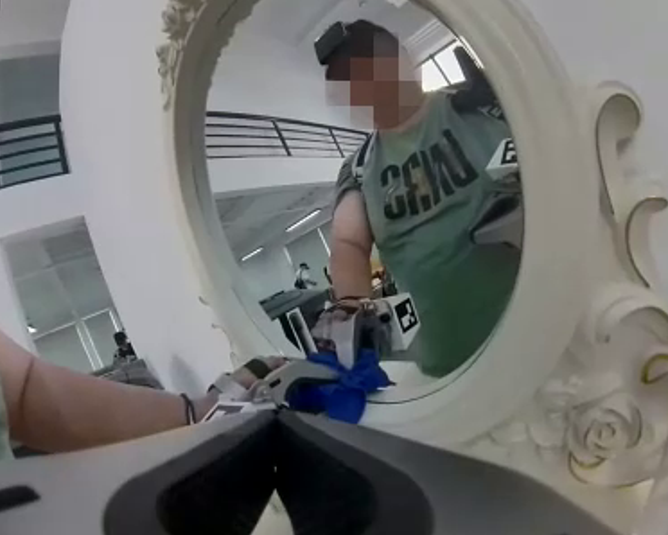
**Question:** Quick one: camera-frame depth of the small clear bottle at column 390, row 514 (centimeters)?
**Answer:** no small clear bottle in view

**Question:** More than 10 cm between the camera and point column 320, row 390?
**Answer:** yes

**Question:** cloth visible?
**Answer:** yes

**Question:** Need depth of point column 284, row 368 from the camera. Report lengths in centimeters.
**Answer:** 30.0

